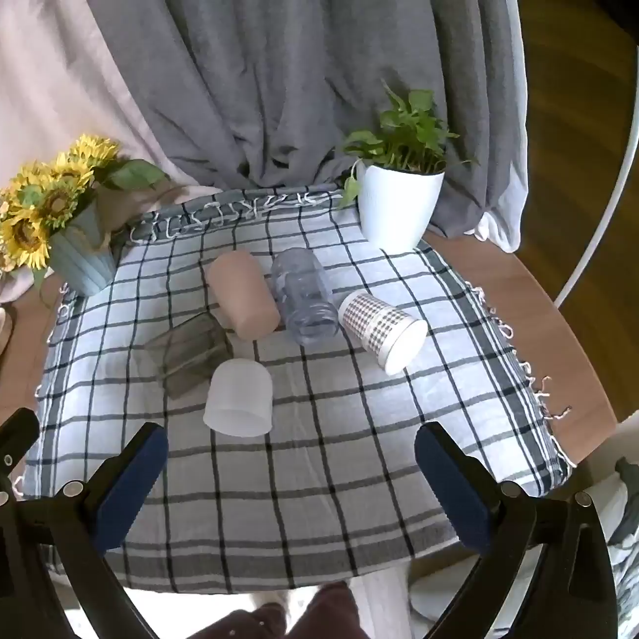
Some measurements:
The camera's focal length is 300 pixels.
Which image half, left or right, should the arm drop a lid in so it is on the other side from the part of the sunflower pot located at (82, 258)? Format: JSON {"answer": "right"}
To grab the checked paper cup located at (385, 329) from the side while staying clear of the white cup located at (237, 409), approach from its left or right side, camera's view? Format: JSON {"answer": "right"}
